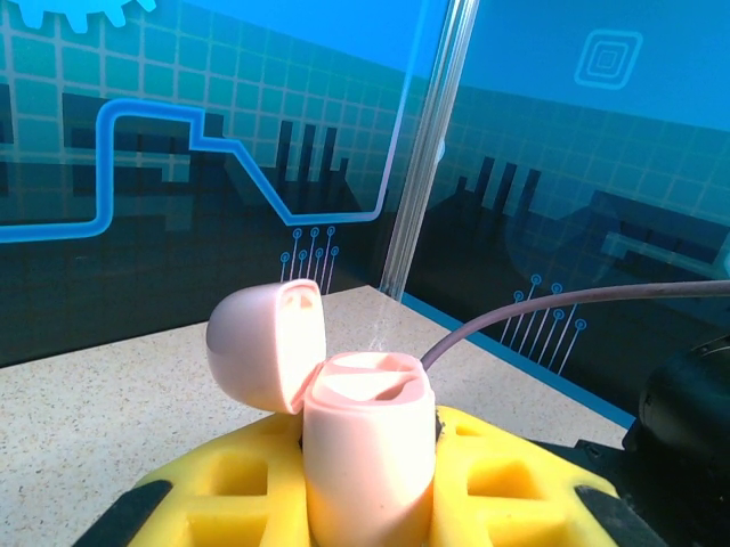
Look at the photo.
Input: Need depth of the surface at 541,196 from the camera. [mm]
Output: 724 mm
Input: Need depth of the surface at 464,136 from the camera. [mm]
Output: 801 mm
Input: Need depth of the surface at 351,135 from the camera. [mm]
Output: 722 mm
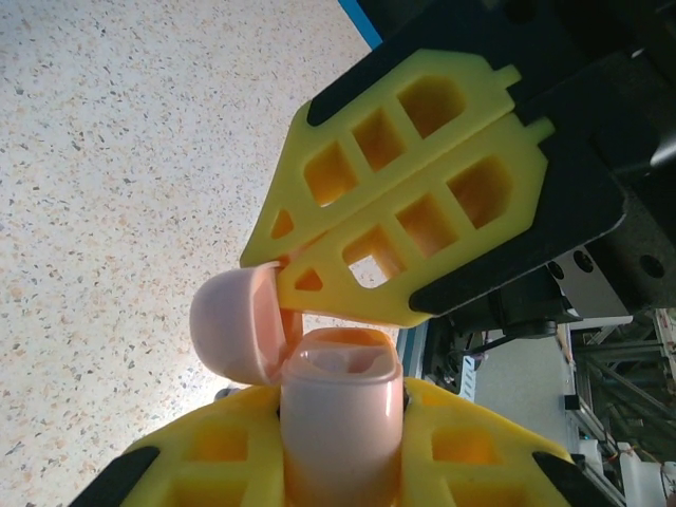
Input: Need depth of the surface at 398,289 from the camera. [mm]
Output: 77 mm
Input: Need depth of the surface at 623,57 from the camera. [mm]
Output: 67 mm
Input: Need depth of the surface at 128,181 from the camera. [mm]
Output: 253 mm
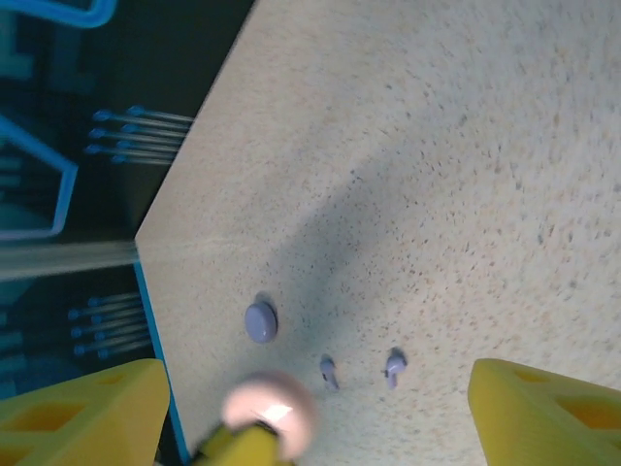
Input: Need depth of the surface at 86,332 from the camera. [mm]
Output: 765 mm
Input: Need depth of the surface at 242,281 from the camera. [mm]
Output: 506 mm
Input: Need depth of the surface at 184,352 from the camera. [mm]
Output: 672 mm
